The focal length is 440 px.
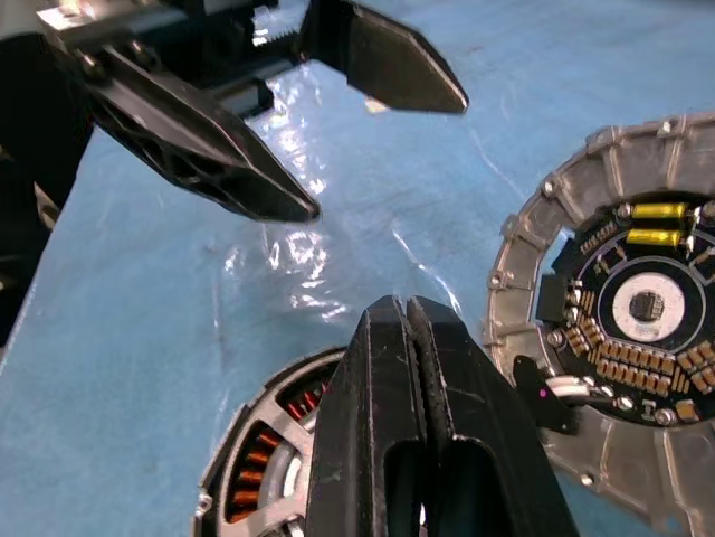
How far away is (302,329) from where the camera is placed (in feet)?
0.682

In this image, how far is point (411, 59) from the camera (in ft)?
0.491

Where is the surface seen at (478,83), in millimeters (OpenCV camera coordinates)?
(100, -150, 349)

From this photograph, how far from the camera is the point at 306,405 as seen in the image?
15.2 centimetres

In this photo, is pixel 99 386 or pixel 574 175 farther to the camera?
pixel 99 386

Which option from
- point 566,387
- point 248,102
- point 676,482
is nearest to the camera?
point 676,482

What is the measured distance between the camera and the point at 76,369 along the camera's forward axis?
0.221 metres

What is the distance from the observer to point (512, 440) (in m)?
0.061

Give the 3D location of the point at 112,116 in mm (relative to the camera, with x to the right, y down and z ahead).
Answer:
(-67, -43, 123)

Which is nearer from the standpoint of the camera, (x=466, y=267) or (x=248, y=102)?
(x=248, y=102)

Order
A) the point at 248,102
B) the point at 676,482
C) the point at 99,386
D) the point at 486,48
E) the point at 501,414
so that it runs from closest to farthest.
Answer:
the point at 501,414 → the point at 676,482 → the point at 248,102 → the point at 99,386 → the point at 486,48

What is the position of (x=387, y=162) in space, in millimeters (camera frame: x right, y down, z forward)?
(23, -73, 296)

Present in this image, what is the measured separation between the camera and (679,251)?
10.0 centimetres

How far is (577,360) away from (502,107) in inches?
9.71

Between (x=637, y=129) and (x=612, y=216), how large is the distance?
0.072 feet

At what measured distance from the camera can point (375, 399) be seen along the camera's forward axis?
0.064m

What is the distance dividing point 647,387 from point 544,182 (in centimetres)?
6.0

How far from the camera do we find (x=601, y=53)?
34.0cm

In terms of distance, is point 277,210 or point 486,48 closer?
point 277,210

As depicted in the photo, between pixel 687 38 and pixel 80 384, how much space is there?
0.457 m

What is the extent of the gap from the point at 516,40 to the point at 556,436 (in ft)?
1.265

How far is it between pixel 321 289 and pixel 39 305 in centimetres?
18.1

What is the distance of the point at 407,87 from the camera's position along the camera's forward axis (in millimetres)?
156
